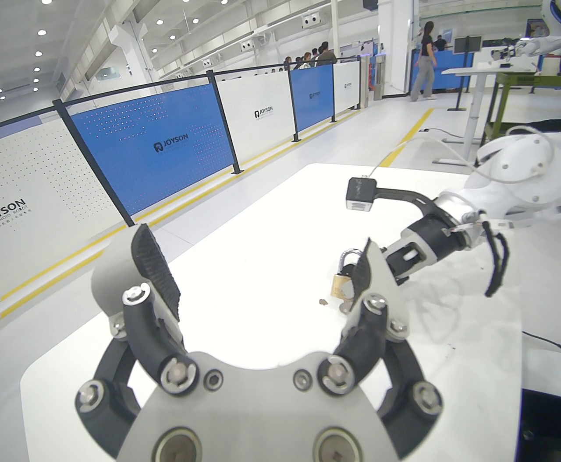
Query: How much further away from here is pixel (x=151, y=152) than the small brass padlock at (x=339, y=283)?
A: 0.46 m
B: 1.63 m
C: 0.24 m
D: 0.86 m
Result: B
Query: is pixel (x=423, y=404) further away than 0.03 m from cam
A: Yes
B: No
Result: A
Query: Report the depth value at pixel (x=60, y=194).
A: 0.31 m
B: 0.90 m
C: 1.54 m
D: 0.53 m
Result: C
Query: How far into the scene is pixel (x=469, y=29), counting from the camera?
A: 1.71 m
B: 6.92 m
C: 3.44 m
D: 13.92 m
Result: C
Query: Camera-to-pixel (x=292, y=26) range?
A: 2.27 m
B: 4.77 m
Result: B
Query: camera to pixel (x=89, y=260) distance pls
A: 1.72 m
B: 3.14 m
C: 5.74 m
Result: A
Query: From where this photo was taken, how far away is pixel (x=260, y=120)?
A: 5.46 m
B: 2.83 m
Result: B
